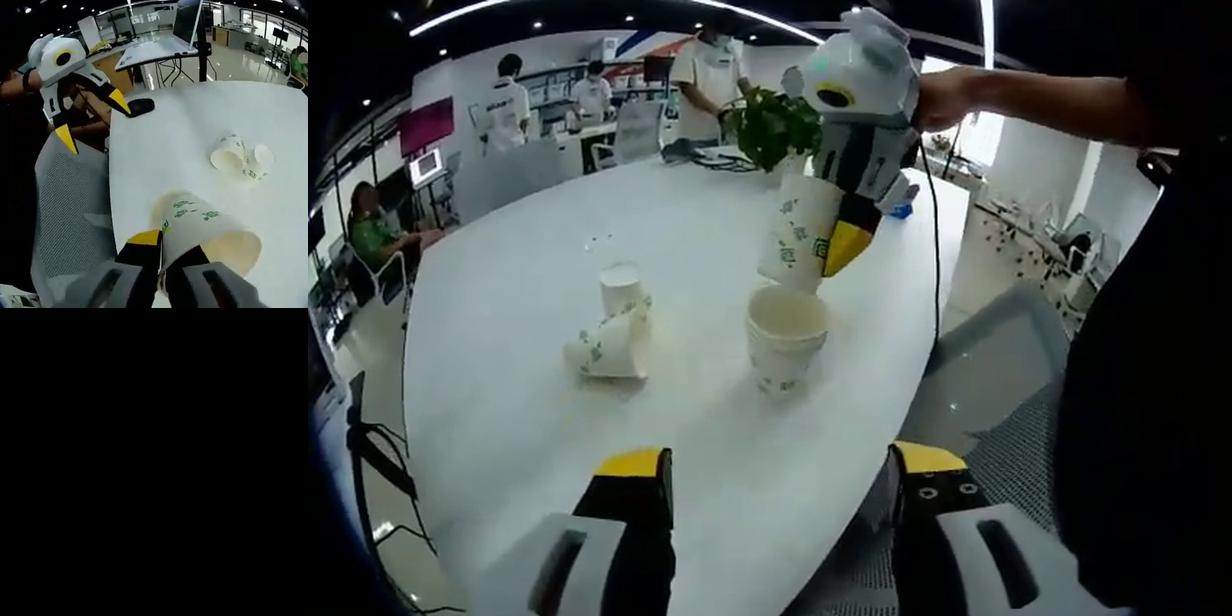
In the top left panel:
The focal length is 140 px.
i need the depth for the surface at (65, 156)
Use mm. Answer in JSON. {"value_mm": 262}
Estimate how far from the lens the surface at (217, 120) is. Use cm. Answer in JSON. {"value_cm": 35.5}
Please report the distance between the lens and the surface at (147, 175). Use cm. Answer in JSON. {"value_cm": 30.7}
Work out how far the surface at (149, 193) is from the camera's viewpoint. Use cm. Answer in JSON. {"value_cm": 28.2}
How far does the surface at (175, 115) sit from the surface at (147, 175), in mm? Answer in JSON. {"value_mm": 198}
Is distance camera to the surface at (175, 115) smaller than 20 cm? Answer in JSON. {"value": false}
